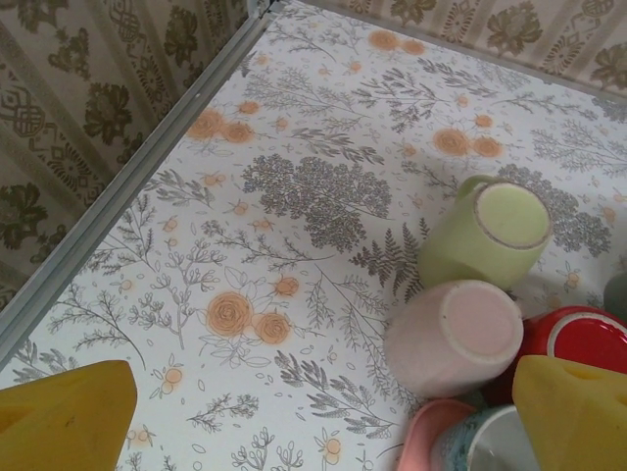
Q: I'd like to know the width of the pink mug at (x=454, y=339).
A: approximately 7.0 centimeters
Q: Guess how far the red mug at (x=582, y=334) is from the lens.
A: approximately 25.4 centimeters
